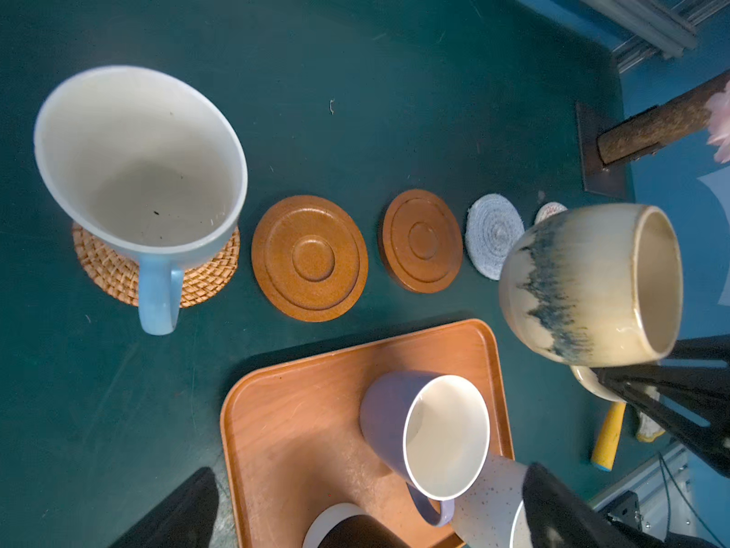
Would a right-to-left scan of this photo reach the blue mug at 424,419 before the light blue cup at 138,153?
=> yes
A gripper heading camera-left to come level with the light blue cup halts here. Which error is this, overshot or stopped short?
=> stopped short
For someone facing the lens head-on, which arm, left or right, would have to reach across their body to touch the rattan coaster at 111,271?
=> left
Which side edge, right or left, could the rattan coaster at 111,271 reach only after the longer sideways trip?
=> right
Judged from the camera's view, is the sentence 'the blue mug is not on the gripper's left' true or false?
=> true
